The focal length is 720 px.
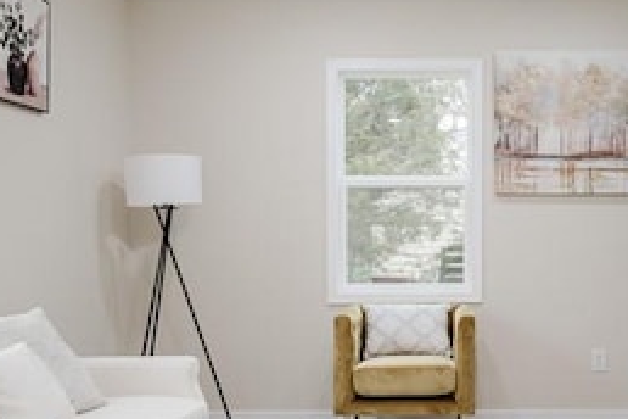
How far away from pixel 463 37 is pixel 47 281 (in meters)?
2.65

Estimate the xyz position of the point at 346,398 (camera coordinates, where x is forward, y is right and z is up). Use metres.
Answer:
(3.73, 0.19, -0.99)

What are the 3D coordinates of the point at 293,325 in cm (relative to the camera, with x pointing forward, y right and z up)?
(445, -10, -71)

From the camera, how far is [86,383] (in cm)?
301

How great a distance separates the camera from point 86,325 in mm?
4089

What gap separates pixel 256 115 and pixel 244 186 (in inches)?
17.2

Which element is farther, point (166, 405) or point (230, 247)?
point (230, 247)

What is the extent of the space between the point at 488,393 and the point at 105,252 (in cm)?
237

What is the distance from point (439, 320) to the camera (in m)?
4.01

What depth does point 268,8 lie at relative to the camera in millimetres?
4555

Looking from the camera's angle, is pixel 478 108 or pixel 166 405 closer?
pixel 166 405

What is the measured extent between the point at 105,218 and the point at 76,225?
1.10 ft

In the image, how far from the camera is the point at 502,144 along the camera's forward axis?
13.9 feet

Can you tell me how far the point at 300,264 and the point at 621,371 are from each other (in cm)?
206

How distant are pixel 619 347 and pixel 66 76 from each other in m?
3.42

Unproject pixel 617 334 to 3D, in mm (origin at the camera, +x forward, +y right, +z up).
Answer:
(4078, 1838, -759)

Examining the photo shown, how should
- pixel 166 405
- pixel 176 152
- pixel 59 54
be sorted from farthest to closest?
pixel 176 152, pixel 59 54, pixel 166 405

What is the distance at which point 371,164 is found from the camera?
4.49 metres

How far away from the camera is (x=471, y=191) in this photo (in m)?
4.32

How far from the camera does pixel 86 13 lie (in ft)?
13.8

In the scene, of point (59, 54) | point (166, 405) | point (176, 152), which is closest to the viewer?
point (166, 405)

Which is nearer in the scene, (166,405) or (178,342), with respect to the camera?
(166,405)

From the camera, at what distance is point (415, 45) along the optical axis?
14.4 feet
